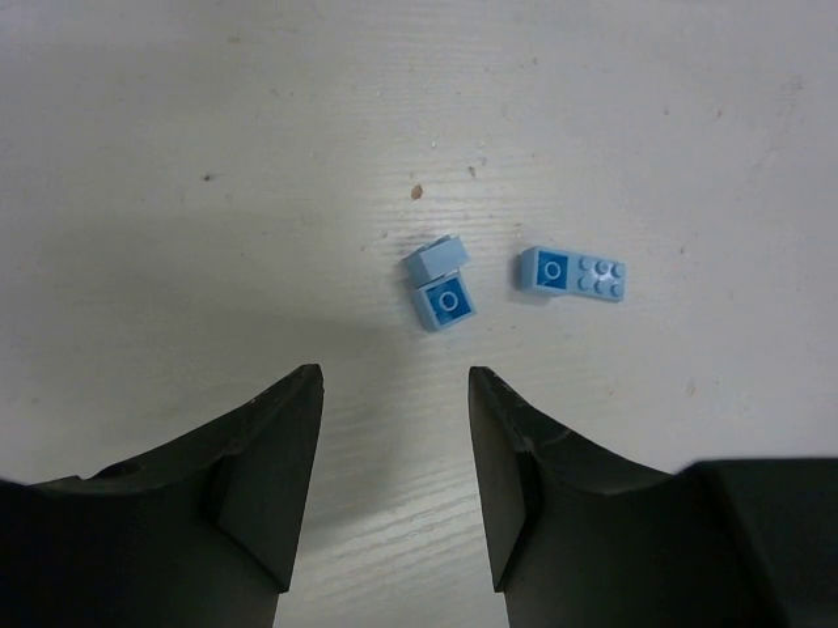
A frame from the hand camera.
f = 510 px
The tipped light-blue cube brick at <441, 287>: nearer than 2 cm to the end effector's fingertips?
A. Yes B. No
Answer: B.
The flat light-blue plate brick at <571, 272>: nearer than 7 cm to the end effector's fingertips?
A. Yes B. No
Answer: B.
